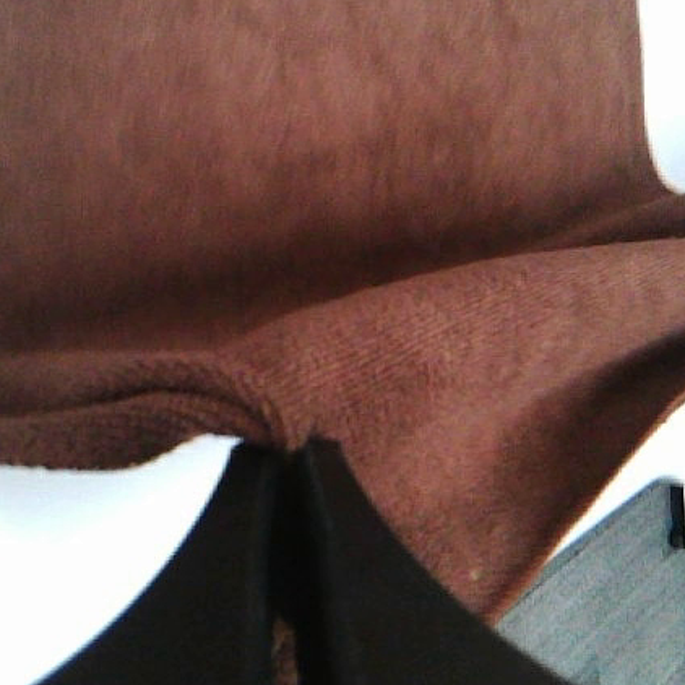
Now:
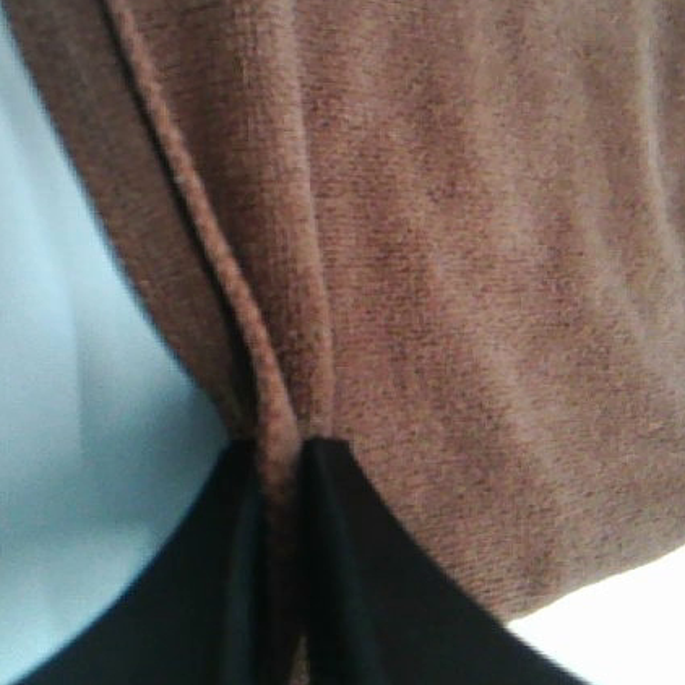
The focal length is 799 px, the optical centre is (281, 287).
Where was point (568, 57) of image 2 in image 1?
out of view
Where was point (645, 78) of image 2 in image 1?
out of view
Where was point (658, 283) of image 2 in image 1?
out of view
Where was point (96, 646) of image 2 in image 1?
on the gripper
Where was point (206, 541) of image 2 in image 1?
on the gripper
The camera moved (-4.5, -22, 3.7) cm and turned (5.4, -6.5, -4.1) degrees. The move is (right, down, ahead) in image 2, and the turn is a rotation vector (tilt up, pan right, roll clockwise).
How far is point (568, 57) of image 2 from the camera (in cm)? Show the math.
Match in image 1: out of view, so can't triangulate
Depth by eye ~ 17.3 cm
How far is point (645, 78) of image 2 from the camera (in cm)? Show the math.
Match in image 1: out of view, so can't triangulate
Depth by eye ~ 18.6 cm
